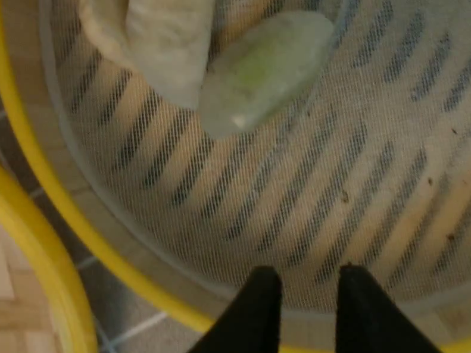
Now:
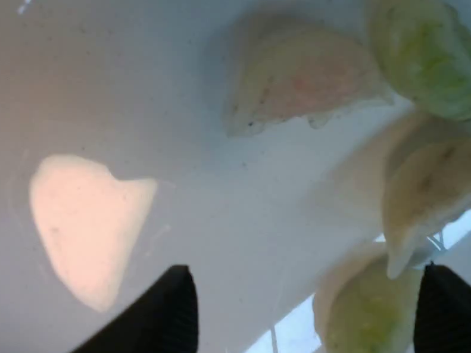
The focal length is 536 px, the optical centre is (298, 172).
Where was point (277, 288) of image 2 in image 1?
out of view
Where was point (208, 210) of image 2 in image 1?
out of view
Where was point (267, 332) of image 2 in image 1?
out of view
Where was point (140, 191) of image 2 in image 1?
out of view
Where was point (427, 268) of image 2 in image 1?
on the gripper
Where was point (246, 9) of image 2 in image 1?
out of view
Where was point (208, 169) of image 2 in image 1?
out of view
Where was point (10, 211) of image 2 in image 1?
out of view
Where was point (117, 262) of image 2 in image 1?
out of view
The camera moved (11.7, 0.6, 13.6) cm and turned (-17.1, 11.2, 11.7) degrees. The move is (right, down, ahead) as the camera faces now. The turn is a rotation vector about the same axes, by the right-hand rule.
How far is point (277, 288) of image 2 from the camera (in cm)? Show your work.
Same point in image 1: out of view, so can't triangulate
Depth ≈ 17.8 cm
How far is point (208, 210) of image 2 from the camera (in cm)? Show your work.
Same point in image 1: out of view, so can't triangulate
Depth ≈ 16.2 cm
